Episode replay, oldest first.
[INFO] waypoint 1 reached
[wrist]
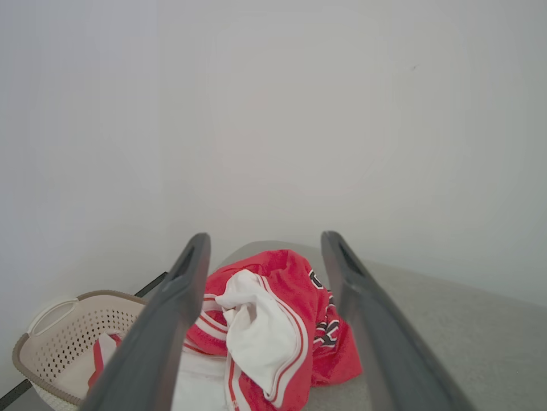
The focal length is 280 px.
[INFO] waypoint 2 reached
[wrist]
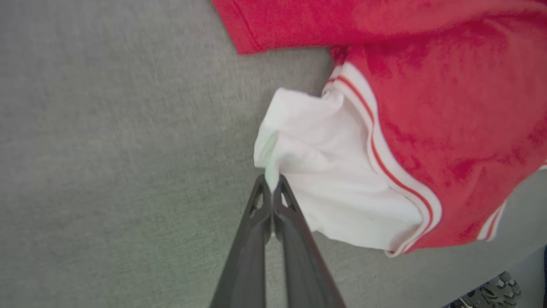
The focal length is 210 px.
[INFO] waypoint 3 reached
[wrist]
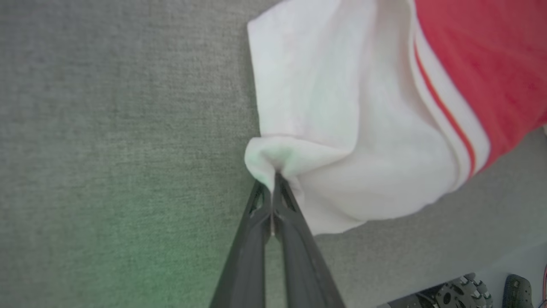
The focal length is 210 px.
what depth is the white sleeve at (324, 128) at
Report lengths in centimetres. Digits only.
10.2
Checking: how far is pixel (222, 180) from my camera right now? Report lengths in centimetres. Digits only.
9.7
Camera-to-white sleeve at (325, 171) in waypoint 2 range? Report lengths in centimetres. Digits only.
13.2
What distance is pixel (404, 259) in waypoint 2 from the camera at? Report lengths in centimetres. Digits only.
17.1
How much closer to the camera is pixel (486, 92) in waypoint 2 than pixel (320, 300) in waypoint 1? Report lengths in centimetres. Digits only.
14.1
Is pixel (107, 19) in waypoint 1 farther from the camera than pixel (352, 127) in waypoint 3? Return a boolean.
True
